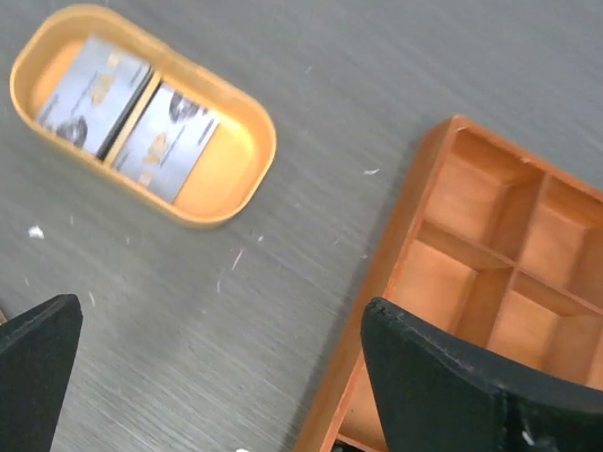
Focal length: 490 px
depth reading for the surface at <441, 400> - 9.8 cm
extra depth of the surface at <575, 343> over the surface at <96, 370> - 8.4 cm
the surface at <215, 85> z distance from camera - 36.3 cm
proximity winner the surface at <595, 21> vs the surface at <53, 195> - the surface at <53, 195>
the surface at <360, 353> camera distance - 34.5 cm
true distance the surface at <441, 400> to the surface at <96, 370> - 30.1 cm
